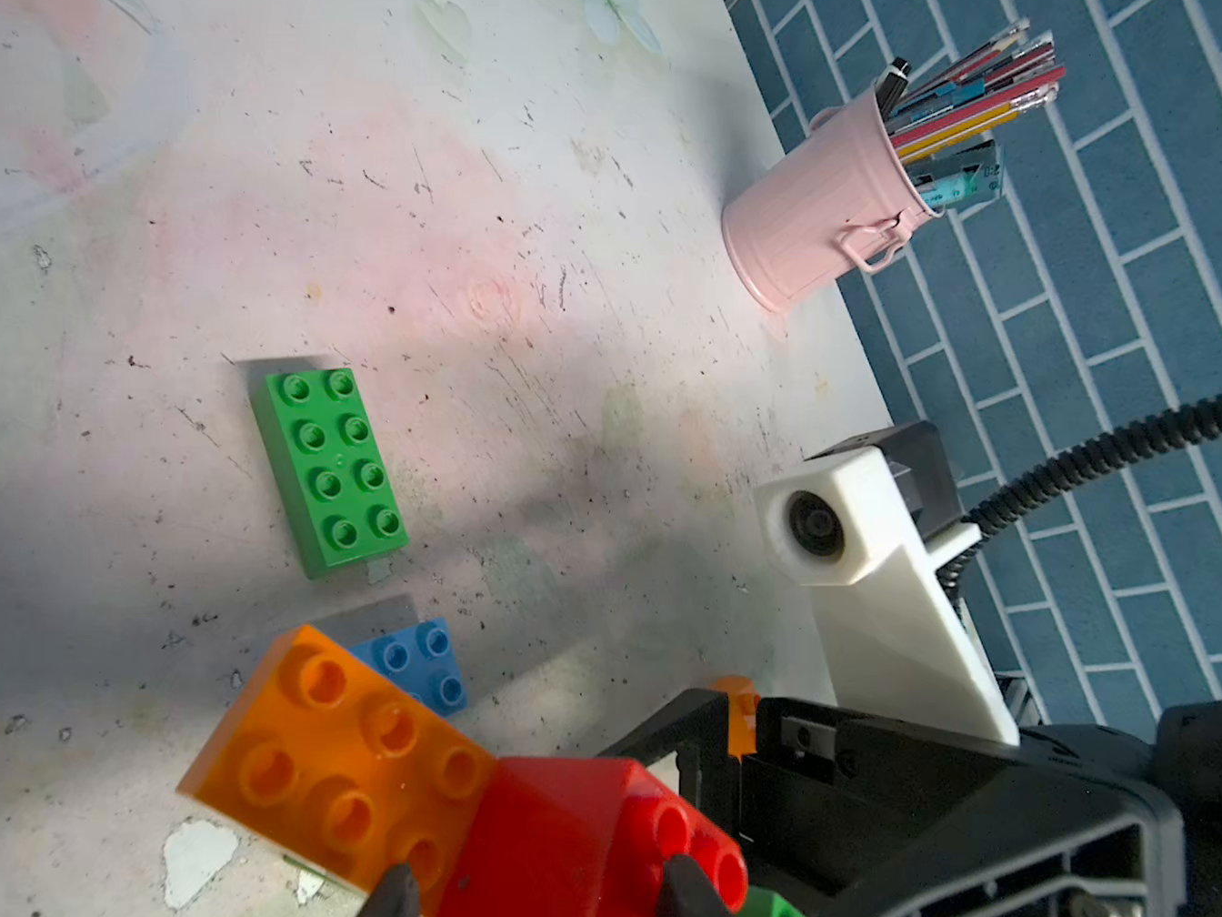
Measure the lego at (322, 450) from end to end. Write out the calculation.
Physical size ≈ 6.3 cm
Edge pixels: (297, 372), (358, 560)
Size in pixels = √((358 - 297)² + (560 - 372)²) = 198 px
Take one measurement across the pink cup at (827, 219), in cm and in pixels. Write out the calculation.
Physical size ≈ 8.8 cm
Edge pixels: (787, 156), (859, 268)
Size in pixels = √((859 - 787)² + (268 - 156)²) = 133 px
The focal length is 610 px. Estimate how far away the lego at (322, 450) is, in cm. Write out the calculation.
Depth = focal length · physical size / size in pixels = 610 · 6.3 / 198 = 19.4 cm
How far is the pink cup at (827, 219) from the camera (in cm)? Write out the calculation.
Depth = focal length · physical size / size in pixels = 610 · 8.8 / 133 = 40.4 cm
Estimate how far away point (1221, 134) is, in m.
0.443
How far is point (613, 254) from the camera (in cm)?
36.7
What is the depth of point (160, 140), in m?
0.219
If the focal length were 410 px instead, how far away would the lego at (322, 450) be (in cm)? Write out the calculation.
Depth = focal length · physical size / size in pixels = 410 · 6.3 / 198 = 13.0 cm
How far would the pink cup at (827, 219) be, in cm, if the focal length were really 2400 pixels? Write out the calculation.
Depth = focal length · physical size / size in pixels = 2400 · 8.8 / 133 = 158.8 cm
